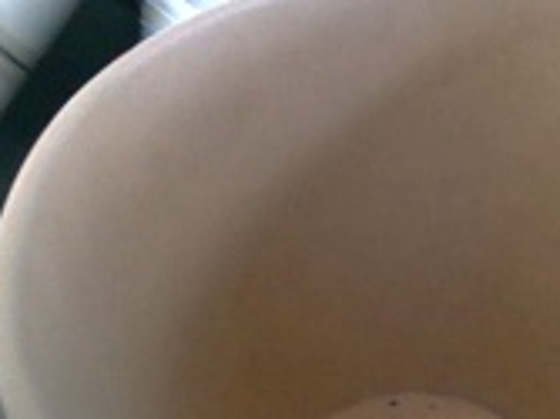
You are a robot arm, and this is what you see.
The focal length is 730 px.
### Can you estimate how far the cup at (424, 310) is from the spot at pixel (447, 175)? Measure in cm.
3.7 cm

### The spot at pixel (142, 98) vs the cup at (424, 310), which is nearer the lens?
the spot at pixel (142, 98)

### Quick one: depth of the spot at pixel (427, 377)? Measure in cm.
16.0 cm

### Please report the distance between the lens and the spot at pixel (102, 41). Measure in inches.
34.7 in

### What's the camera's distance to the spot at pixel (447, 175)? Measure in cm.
12.3 cm

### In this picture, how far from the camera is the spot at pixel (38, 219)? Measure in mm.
77 mm

